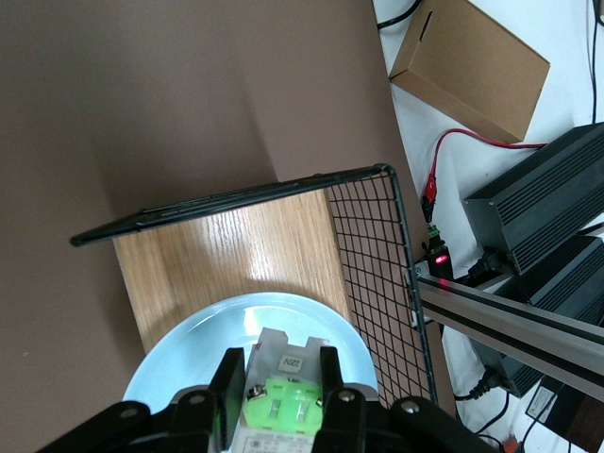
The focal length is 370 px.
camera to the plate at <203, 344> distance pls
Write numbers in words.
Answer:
two hundred fifty-four millimetres
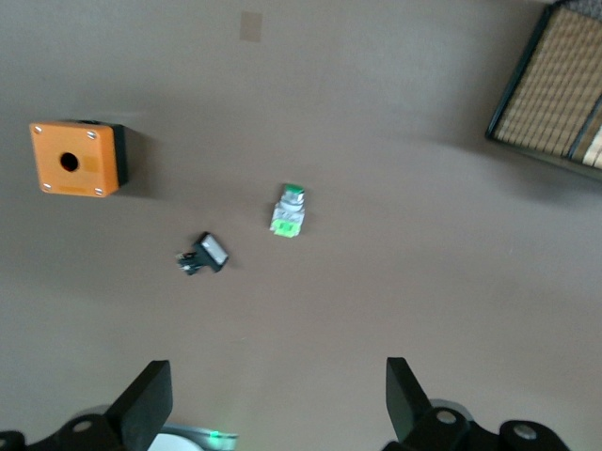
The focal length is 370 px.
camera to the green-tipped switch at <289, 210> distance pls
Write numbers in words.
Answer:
four hundred sixty-seven millimetres
